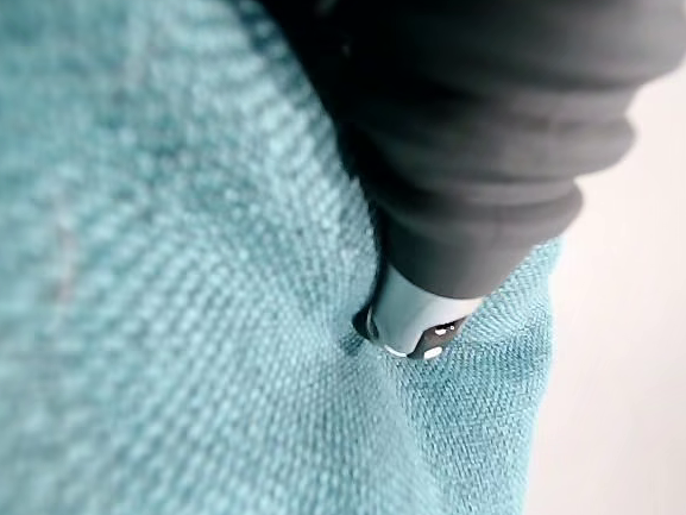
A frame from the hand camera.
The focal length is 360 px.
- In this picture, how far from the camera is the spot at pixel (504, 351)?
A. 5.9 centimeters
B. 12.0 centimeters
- B
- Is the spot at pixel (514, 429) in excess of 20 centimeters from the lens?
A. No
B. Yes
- A
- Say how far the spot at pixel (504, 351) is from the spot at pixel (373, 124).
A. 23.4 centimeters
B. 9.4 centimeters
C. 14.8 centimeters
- B
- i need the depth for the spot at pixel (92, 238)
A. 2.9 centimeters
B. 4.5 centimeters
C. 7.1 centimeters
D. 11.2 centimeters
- B
